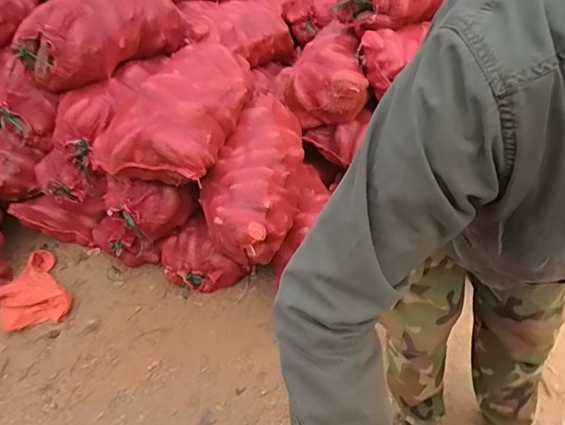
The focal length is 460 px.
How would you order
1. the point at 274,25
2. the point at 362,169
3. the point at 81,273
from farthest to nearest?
the point at 274,25
the point at 81,273
the point at 362,169

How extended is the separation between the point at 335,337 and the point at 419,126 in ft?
0.693

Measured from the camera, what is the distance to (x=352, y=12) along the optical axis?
167.5 cm

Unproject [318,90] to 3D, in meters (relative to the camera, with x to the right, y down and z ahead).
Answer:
(0.129, -0.445, 1.684)

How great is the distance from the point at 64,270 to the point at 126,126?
73.1 cm

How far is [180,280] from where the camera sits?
5.319 feet

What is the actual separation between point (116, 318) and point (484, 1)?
5.106ft

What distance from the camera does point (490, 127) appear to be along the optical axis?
34.5cm

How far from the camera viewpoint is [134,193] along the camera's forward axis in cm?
146.6

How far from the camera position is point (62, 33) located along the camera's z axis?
1.408 meters

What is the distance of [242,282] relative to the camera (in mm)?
1662

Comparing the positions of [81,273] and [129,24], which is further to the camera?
[81,273]

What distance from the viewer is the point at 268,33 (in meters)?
2.089

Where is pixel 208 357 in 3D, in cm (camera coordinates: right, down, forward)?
(-23.7, 46.6, 148.4)

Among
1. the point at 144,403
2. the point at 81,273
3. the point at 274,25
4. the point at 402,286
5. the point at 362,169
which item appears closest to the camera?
the point at 362,169

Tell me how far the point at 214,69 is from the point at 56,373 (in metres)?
1.106

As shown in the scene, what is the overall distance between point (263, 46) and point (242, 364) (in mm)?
1356

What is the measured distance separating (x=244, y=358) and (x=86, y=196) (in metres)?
0.766

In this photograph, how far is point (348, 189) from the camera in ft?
1.405

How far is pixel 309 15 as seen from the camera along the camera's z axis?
2.392m

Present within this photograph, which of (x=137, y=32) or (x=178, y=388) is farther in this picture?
(x=137, y=32)

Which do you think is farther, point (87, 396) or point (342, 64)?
point (342, 64)

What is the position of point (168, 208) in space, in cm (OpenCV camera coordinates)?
(-36.5, -1.2, 148.1)
